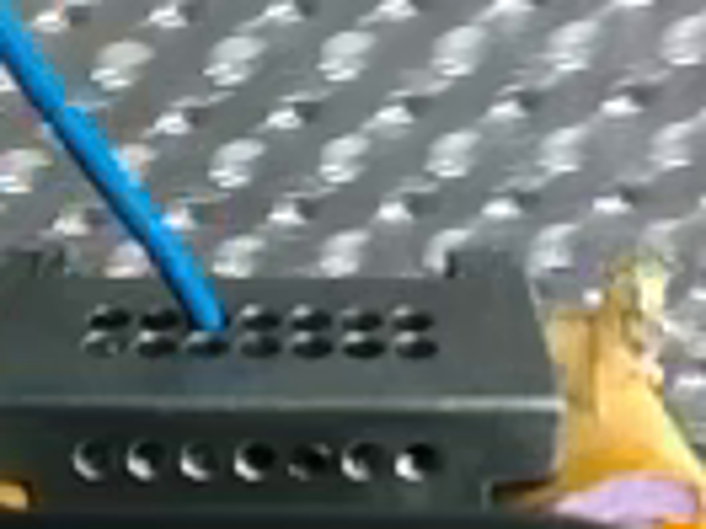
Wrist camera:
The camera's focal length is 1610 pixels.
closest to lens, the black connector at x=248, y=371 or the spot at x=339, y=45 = black connector at x=248, y=371
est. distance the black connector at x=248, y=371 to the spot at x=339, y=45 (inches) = 7
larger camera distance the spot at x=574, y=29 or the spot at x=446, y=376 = spot at x=574, y=29
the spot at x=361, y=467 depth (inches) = 5
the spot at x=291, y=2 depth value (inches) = 11
